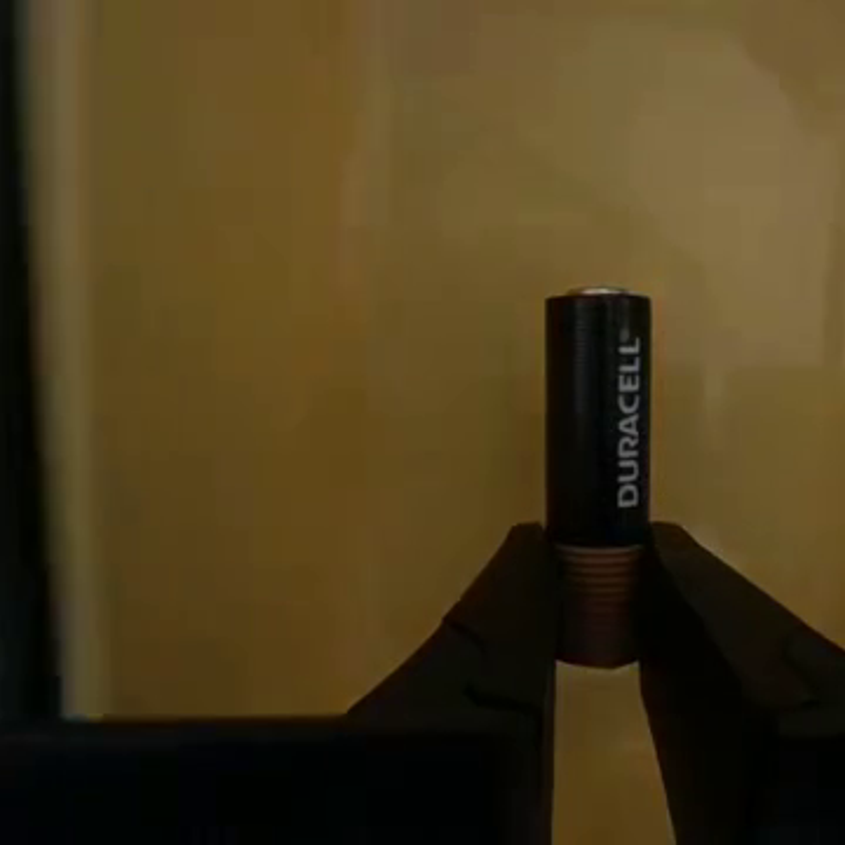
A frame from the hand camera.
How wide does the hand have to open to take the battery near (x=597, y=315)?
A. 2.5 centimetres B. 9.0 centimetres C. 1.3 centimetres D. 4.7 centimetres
C
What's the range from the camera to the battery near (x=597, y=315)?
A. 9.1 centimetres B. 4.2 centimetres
A
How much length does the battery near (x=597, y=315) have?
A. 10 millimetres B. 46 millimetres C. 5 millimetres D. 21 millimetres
B
